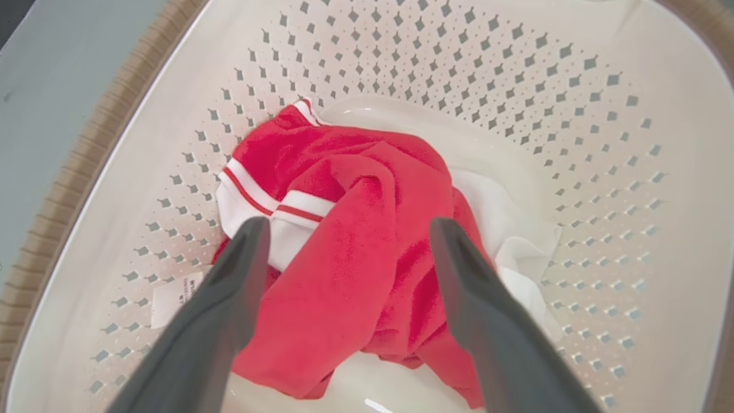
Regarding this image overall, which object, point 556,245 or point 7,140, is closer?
point 556,245

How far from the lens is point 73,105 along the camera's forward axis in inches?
13.32

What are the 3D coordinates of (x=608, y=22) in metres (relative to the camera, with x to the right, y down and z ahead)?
(0.095, -0.072, 0.154)

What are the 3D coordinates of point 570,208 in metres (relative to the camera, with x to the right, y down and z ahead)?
(0.106, 0.001, 0.214)

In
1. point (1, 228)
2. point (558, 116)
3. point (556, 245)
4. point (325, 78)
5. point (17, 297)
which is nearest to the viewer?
point (17, 297)

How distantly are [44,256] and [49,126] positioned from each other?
231mm

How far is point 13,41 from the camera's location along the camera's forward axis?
13.76 inches

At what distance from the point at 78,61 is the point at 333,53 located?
272 millimetres

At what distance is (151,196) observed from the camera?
21.0cm

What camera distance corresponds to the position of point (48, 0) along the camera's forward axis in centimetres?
35.9

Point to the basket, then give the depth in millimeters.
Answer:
[458,51], 201 millimeters

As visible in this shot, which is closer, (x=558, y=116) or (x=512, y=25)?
(x=512, y=25)

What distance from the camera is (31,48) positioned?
348 millimetres

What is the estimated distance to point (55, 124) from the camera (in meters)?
0.335

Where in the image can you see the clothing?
(367,258)

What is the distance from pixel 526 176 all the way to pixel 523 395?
0.192 m

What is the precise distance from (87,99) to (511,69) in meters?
0.347

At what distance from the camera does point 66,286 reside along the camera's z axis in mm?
184

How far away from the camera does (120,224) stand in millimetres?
200
